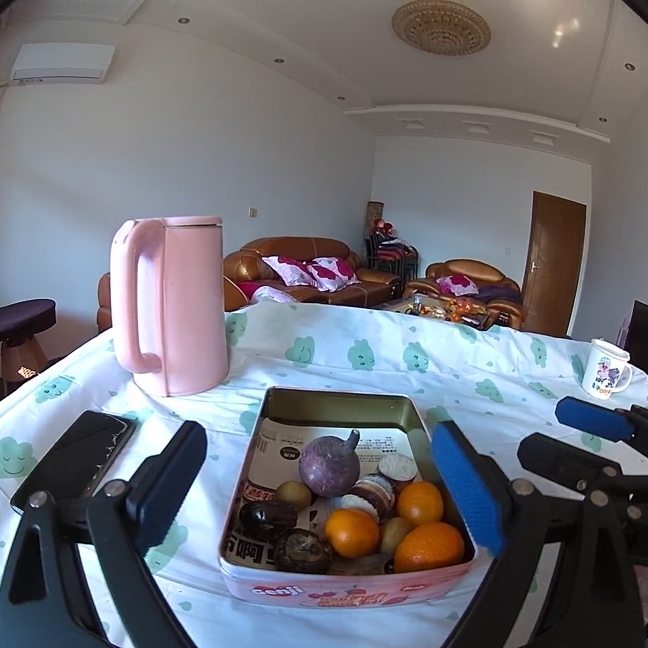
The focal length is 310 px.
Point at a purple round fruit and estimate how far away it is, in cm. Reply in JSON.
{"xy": [329, 471], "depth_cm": 20.9}
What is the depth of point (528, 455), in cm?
10.9
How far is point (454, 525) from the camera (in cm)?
16.4
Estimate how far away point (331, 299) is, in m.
2.626
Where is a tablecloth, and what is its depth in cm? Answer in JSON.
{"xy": [377, 354], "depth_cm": 49.2}
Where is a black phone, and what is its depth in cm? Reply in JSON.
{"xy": [77, 455], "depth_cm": 20.4}
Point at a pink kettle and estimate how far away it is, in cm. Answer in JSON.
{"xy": [171, 303], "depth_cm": 31.3}
